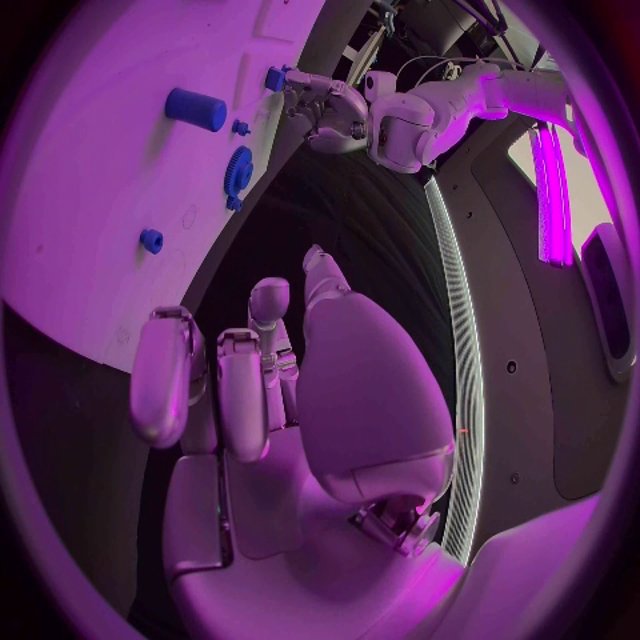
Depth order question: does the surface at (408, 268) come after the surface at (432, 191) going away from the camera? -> No
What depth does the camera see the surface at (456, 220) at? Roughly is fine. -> 1.6 metres
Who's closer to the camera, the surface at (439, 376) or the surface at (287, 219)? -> The surface at (287, 219)
